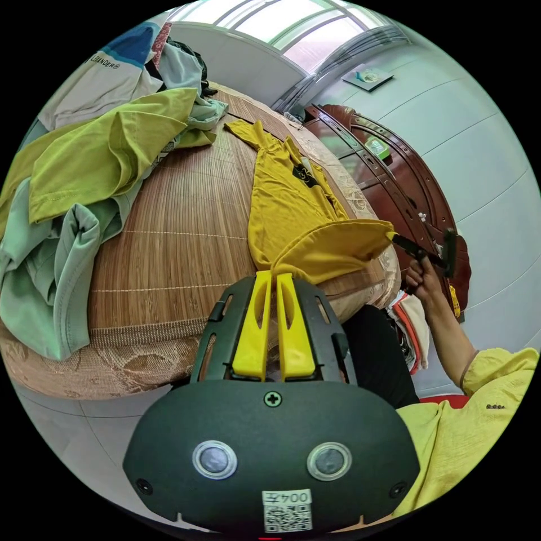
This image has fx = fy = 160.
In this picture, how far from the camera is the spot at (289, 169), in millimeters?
595 millimeters
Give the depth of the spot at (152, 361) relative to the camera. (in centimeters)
14.2 centimeters
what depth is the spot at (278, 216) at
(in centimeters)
39.4 centimeters
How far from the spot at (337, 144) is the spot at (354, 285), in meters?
1.728 meters
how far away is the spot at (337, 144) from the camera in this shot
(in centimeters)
130.9 centimeters
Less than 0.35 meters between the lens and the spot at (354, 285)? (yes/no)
no
